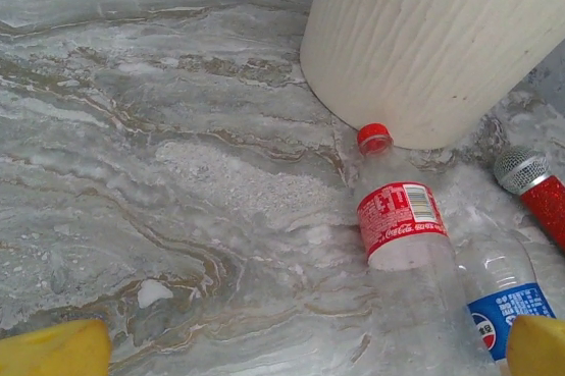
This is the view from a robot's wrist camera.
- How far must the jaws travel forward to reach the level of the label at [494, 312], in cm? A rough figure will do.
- 15 cm
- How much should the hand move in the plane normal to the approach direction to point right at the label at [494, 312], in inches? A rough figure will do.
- 5 in to the right / 5 in down
